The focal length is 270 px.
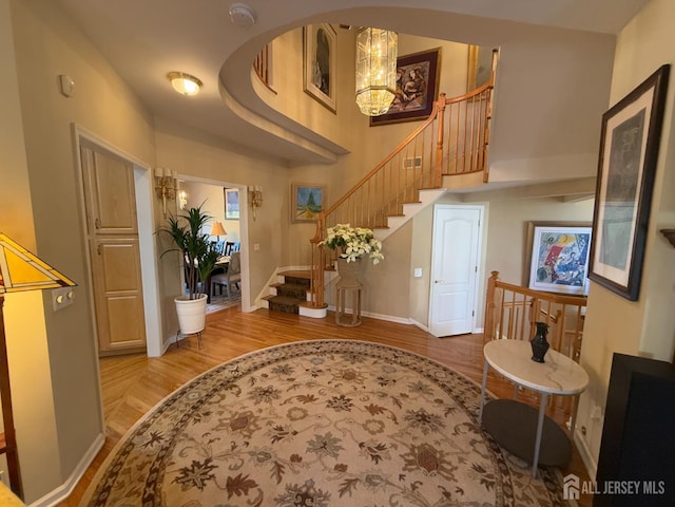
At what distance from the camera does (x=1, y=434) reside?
1.27 metres

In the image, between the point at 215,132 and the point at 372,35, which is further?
the point at 215,132

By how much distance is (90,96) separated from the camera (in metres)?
1.97

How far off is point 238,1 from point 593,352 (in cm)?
316

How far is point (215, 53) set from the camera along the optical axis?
2062 millimetres

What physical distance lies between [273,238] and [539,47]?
15.3ft

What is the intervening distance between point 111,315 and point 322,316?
9.39 ft

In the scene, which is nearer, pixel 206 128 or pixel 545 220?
pixel 206 128

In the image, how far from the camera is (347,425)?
7.13 ft

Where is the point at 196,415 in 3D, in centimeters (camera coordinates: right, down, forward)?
(-118, 136, 227)

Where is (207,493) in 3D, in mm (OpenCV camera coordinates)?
(-779, 1435, 1616)

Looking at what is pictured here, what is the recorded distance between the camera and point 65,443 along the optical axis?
1.66 m

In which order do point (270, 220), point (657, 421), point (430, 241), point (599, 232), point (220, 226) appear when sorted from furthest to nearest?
point (220, 226) → point (270, 220) → point (430, 241) → point (599, 232) → point (657, 421)

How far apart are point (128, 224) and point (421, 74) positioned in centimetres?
516

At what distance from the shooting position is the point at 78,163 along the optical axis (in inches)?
72.5

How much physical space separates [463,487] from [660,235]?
5.75 feet

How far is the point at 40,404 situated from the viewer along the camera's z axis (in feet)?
5.01

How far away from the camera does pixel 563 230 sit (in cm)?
442

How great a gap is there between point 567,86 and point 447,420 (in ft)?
9.81

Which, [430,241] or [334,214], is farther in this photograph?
[334,214]

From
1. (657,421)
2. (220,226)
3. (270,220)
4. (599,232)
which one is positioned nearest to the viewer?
(657,421)

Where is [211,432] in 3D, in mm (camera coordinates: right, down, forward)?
(-972, 1378, 2084)

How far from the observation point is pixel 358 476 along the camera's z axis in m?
1.73
